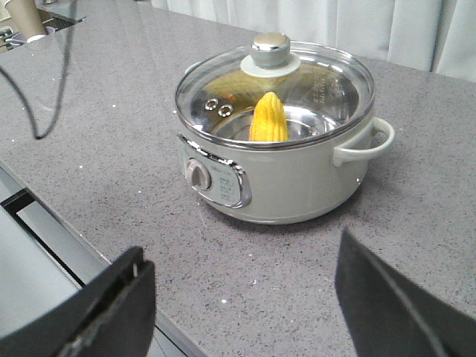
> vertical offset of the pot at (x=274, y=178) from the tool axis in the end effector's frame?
It's 7.2cm down in the gripper's frame.
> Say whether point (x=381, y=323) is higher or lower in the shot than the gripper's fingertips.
Point (x=381, y=323) is lower in the shot.
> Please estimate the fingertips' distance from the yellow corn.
Around 36.8cm, I'd say.
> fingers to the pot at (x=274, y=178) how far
approx 27.0cm
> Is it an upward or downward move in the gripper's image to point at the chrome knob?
Needs to go up.
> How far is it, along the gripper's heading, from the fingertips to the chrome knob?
Approximately 32.7cm.
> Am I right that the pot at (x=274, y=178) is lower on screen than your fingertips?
Nope.
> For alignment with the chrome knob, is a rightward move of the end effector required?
yep
